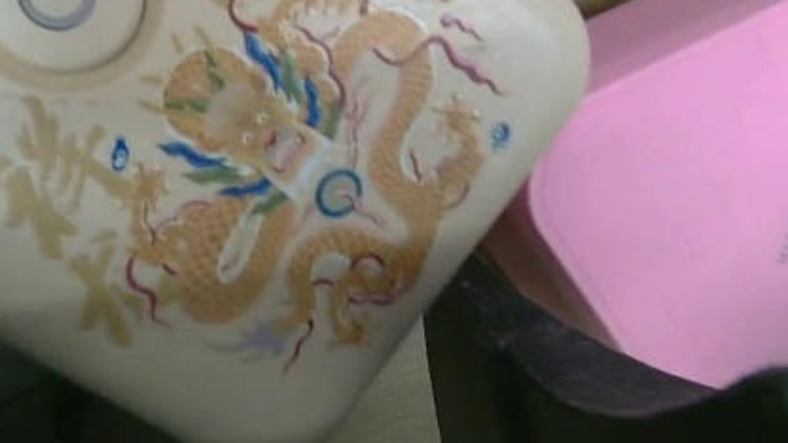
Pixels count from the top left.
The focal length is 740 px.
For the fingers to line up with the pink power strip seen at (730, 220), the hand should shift 74 millimeters right.
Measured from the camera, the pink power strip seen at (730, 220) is 130 millimeters away.
